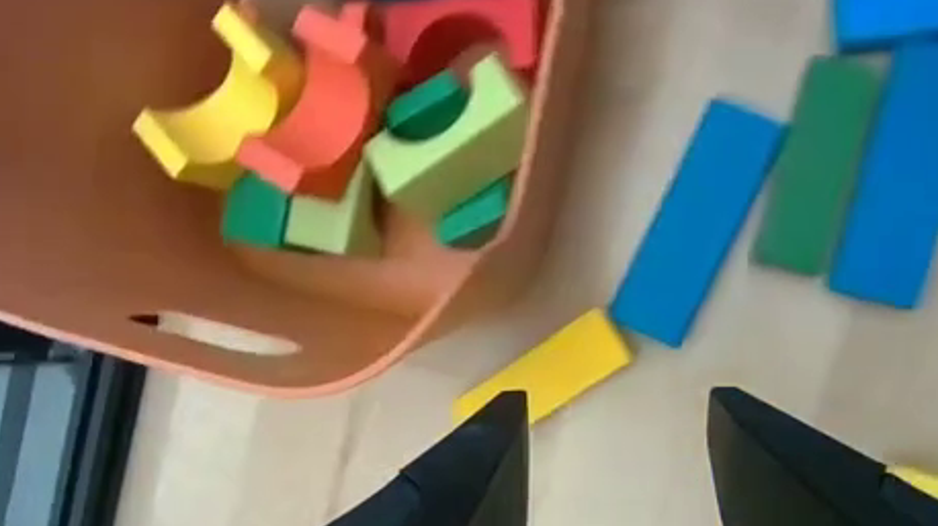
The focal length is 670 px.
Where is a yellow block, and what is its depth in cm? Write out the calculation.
Location: (541, 369)
Edge pixels: (523, 356), (558, 409)
Size in the image = √((558 - 523)² + (409 - 356)²) = 64 px
Real size ≈ 2.5 cm
Distance = focal length · real size / size in the image = 670 · 2.5 / 64 = 26.2 cm
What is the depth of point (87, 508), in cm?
31.8
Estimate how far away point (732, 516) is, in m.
0.096
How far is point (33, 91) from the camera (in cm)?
25.1
